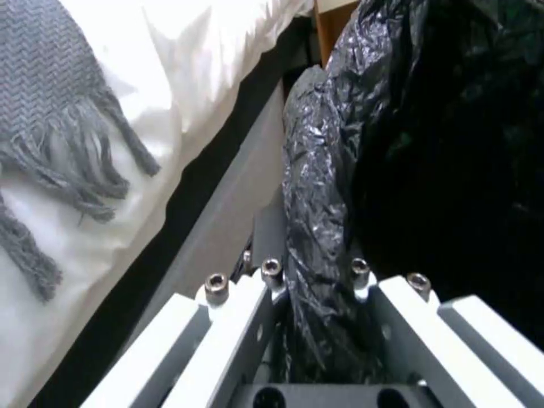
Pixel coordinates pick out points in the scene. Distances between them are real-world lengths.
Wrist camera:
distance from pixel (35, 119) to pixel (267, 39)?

roughly 62.4 cm

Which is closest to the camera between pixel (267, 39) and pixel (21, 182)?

pixel (21, 182)

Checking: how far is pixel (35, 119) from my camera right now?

roughly 24.3 cm

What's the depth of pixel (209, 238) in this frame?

roughly 54.1 cm

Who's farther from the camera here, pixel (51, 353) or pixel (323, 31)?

pixel (323, 31)

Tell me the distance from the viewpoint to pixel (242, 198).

roughly 66.1 cm

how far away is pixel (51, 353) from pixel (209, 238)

roughly 31.0 cm

